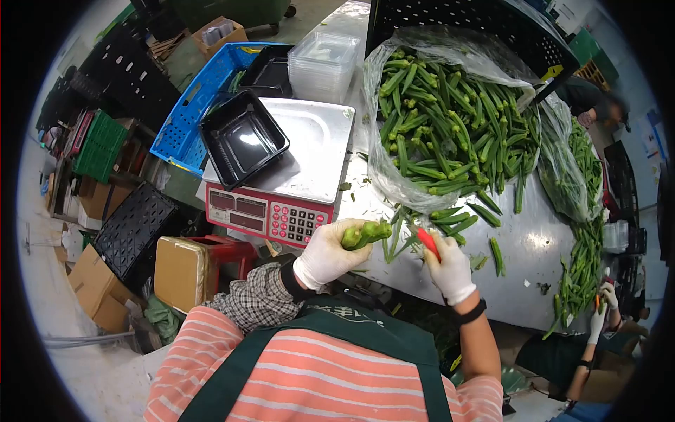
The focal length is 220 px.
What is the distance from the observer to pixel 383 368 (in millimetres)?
185

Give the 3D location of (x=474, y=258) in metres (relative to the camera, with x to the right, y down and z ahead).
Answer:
(0.336, 0.119, 0.477)

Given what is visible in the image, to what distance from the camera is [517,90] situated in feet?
1.331

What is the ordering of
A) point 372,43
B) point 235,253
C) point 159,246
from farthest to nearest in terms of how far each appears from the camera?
point 235,253, point 159,246, point 372,43

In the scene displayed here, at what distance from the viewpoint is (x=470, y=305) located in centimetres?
29.6

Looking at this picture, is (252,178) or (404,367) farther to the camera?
(252,178)

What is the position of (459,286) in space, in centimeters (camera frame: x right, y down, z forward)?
(19.2, 12.5, 31.2)

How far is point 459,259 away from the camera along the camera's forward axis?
324mm

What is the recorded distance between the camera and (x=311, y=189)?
0.386 metres

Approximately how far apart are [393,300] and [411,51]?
1.176 meters

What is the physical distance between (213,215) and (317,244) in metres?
0.316

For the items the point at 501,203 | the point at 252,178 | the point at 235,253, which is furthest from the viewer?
the point at 235,253

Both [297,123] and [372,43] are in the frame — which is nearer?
[297,123]

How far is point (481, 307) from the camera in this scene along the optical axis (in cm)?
29.8

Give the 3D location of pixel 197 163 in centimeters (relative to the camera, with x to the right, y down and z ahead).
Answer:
(-62.9, -21.0, 73.8)

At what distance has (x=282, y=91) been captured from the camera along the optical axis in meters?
0.485

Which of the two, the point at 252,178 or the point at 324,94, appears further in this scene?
the point at 324,94

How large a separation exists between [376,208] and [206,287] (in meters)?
0.802

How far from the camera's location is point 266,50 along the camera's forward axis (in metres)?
0.494

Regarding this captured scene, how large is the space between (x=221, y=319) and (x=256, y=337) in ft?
0.294

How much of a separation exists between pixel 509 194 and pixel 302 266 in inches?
23.84

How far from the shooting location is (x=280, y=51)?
53.6 cm

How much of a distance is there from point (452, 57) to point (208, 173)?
64.5 cm
